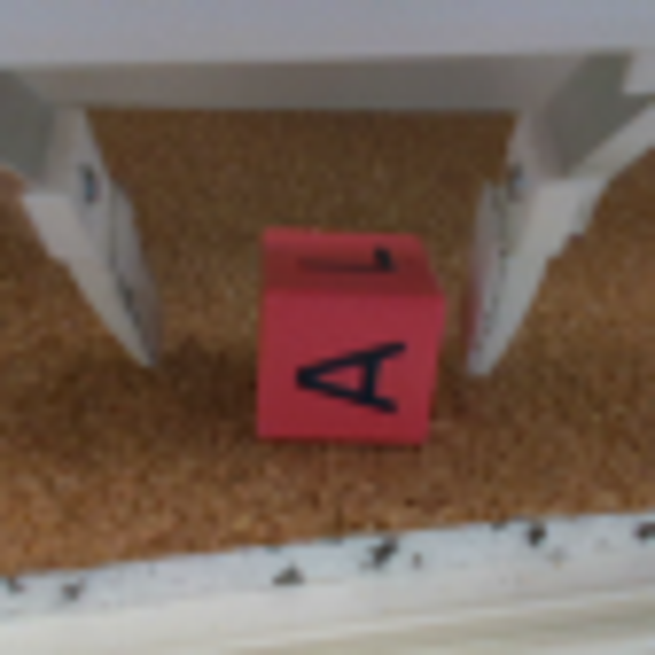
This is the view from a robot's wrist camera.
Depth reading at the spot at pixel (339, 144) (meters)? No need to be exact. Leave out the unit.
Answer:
0.37
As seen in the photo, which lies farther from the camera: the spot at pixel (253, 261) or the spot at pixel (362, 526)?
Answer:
spot at pixel (253, 261)
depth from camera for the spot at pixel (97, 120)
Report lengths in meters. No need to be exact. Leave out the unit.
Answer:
0.37
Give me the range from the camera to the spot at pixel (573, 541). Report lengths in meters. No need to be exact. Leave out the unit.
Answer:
0.16
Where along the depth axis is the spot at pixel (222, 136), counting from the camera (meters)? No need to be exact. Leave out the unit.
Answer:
0.37
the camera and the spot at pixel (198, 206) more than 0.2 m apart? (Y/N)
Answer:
Y.
